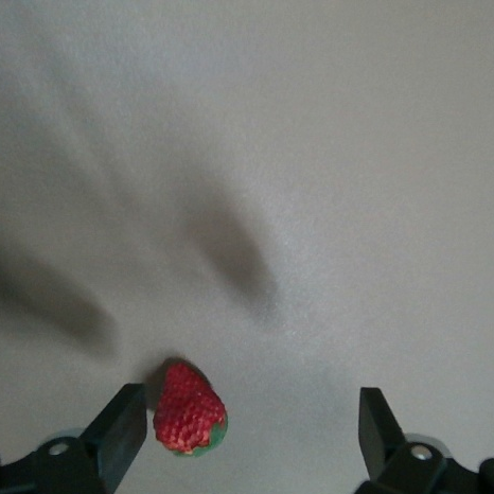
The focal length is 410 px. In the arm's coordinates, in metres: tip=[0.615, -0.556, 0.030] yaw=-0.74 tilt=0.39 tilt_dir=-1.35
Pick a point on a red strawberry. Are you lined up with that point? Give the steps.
Red strawberry: pixel (189, 419)
Spot straight below the gripper: (233, 369)
Offset right in the picture ≈ -0.025 m
Offset up in the picture ≈ 0.005 m (as if seen from straight overhead; perspective puts the point's pixel below the landing spot)
Picture right, in the arm's axes = (cos(yaw), sin(yaw)) = (cos(-0.74), sin(-0.74)) = (0.738, -0.674)
Picture up, in the arm's axes = (-sin(yaw), cos(yaw)) = (0.674, 0.738)
Move = offset right * picture right + offset up * picture up = -0.025 * (0.738, -0.674) + 0.005 * (0.674, 0.738) = (-0.015, 0.021) m
Target = tip + move = (0.615, -0.556) + (-0.015, 0.021) = (0.600, -0.535) m
Distance to move = sqrt((-0.015)^2 + 0.021^2) = 0.026 m
Lined up (within 0.02 m)? 0.026 >= 0.02, so no
